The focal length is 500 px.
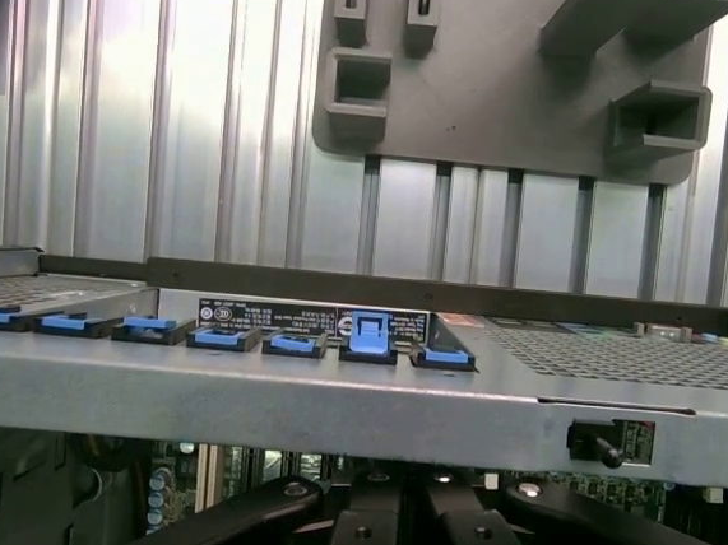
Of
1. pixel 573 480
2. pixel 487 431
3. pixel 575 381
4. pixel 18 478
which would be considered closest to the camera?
pixel 487 431

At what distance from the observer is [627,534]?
8.3 cm

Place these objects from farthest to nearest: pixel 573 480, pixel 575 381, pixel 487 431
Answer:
pixel 573 480
pixel 575 381
pixel 487 431

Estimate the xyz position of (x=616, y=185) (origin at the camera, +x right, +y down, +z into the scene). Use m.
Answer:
(0.141, -0.049, 0.278)

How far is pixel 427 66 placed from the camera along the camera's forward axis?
0.886ft

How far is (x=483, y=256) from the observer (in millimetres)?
279

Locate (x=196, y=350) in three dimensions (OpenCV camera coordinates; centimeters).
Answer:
(-4.3, 2.0, 13.0)

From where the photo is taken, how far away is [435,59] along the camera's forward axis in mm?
270

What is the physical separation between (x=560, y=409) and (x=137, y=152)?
25.7 cm

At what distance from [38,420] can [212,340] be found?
0.137 feet

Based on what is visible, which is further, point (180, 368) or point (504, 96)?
point (504, 96)

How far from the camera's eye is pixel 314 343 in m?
0.14

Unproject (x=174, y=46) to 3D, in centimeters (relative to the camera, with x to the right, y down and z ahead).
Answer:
(-10.5, -12.5, 27.7)

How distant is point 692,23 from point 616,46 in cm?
3.5

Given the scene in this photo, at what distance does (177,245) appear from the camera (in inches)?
11.01

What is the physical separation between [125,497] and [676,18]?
1.214 feet

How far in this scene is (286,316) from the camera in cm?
26.5

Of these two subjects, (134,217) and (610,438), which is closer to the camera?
(610,438)

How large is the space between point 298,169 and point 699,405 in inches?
8.57

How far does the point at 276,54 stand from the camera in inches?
10.91

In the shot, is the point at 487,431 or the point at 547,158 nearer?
the point at 487,431

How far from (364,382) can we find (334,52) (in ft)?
0.57

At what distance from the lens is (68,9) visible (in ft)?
0.91
